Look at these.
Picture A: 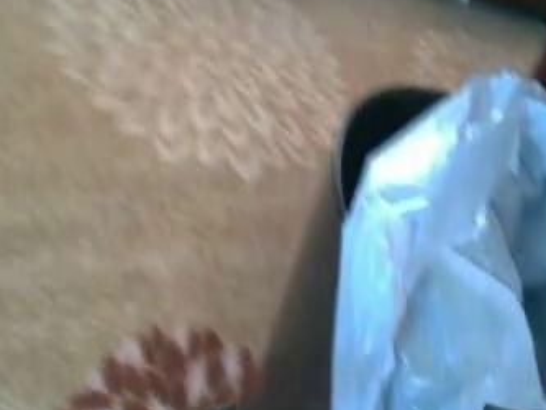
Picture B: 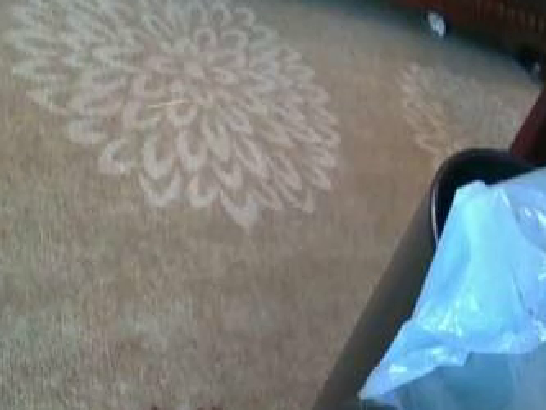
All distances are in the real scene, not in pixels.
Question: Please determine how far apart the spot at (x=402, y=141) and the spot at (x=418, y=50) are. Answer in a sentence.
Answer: The estimated distance from the spot at (x=418, y=50) to the spot at (x=402, y=141) is 326 millimeters.

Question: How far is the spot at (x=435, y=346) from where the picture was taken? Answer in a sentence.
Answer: The spot at (x=435, y=346) lies at roughly 198 millimeters from the camera.

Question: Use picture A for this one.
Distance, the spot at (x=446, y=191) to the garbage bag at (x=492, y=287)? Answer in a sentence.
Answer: The Euclidean distance from the spot at (x=446, y=191) to the garbage bag at (x=492, y=287) measures 47 millimeters.

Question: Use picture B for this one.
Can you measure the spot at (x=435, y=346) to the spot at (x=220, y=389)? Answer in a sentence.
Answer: The vector from the spot at (x=435, y=346) to the spot at (x=220, y=389) has a length of 313 millimeters.

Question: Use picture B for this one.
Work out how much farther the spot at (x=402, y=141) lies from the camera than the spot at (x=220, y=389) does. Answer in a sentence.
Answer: Relative to the spot at (x=220, y=389), the spot at (x=402, y=141) is further back by 402 millimeters.

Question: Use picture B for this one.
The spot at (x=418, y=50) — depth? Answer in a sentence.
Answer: From where the picture was taken, the spot at (x=418, y=50) is about 1140 millimeters away.

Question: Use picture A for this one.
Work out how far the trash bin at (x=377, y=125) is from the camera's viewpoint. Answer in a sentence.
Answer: From the lens, the trash bin at (x=377, y=125) is about 370 millimeters away.

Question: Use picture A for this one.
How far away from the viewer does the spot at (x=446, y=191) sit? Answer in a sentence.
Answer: The camera is separated from the spot at (x=446, y=191) by 274 millimeters.

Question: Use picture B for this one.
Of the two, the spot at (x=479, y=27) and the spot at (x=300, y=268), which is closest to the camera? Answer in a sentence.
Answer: Between the spot at (x=479, y=27) and the spot at (x=300, y=268), the one more in the foreground is the spot at (x=300, y=268).

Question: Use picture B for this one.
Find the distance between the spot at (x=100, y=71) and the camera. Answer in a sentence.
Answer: The camera sees the spot at (x=100, y=71) at a depth of 684 millimeters.

